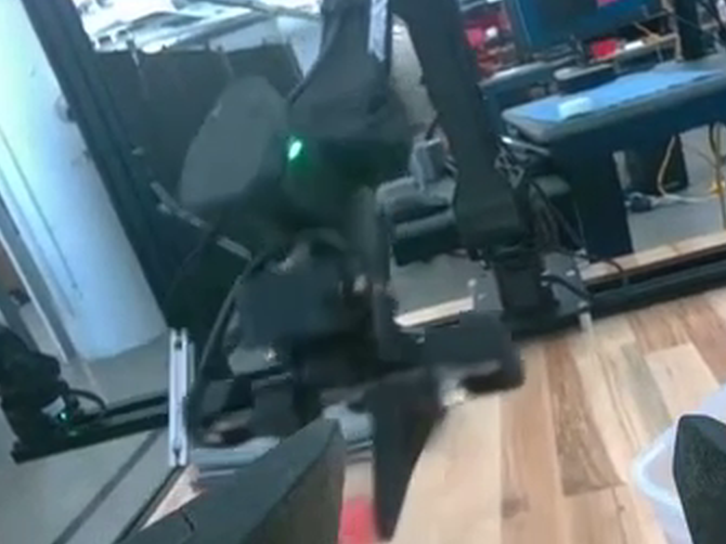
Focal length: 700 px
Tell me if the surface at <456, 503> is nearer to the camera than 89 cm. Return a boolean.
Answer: true
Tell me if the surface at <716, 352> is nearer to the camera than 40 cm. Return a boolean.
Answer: false
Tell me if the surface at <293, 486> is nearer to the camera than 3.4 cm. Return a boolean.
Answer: false
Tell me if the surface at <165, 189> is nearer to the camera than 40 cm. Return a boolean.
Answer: false
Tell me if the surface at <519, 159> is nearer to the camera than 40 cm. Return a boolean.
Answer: false
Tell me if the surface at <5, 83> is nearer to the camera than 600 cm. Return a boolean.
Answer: true
